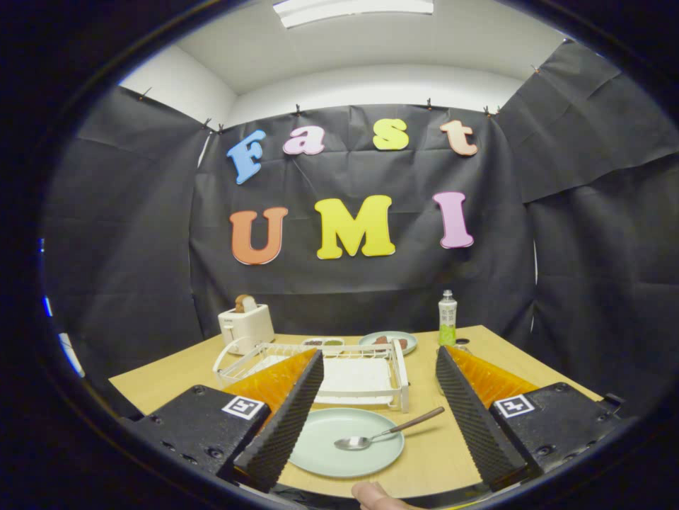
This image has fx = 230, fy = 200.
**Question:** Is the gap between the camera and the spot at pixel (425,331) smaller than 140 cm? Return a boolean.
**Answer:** true

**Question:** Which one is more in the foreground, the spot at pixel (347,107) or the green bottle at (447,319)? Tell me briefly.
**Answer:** The green bottle at (447,319) is the nearer one.

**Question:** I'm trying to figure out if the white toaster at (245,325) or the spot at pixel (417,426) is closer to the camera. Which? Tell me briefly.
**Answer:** It looks like the spot at pixel (417,426) is nearer.

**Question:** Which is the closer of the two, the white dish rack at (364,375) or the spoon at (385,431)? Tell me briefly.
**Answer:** The spoon sits closer.

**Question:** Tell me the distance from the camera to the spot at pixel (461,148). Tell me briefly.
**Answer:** 94.2 cm.

